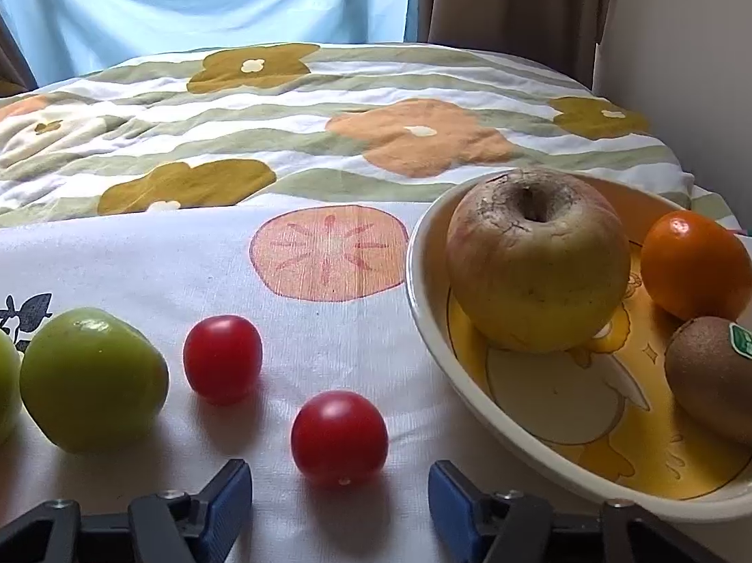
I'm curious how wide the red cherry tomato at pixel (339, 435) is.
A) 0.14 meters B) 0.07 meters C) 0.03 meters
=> C)
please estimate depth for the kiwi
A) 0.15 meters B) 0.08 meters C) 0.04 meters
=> A)
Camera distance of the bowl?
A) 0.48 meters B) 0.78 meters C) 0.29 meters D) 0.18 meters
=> D)
